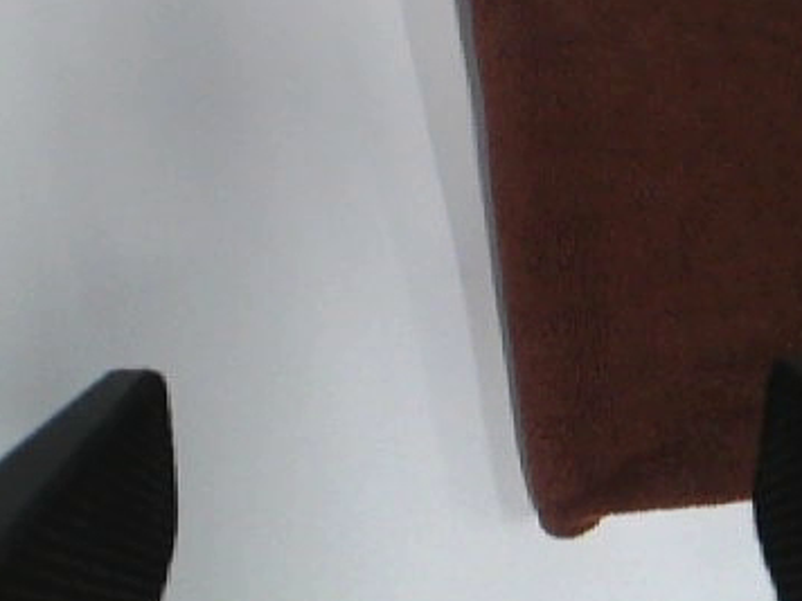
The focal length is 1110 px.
### Compute the distance along the gripper's forward axis from the finger tips to the towel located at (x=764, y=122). (in millimetres) Number only.
192

### Estimate the left/right move needed to align the gripper with the towel. (in millimetres) Number only. Positive means right.
+88

